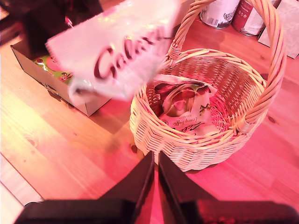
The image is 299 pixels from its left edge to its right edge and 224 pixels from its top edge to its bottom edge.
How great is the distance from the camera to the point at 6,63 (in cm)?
47.4

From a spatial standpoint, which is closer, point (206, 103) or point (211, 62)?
point (206, 103)

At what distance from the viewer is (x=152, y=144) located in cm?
30.8

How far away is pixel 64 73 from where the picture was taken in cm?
43.7

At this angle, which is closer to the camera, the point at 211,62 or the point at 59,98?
the point at 211,62

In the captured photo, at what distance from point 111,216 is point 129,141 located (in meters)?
0.342

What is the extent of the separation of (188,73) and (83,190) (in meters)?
0.271

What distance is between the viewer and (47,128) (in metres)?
0.390

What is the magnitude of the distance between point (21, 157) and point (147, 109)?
233 mm

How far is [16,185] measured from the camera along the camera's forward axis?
32.8 centimetres

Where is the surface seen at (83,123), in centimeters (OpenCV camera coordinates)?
(-13.3, 2.0, 40.5)

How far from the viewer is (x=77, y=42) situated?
0.607 ft

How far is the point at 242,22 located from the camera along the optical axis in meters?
0.614

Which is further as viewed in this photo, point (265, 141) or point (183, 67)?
point (265, 141)

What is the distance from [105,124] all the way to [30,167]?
0.142 metres

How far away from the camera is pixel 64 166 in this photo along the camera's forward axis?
1.160 feet

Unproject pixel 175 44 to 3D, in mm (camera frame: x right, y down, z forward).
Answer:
(35, -106, 327)

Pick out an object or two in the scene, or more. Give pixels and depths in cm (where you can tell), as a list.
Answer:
- cardboard box [51,70]
- white leaf-printed bag [182,105]: 34.0 cm
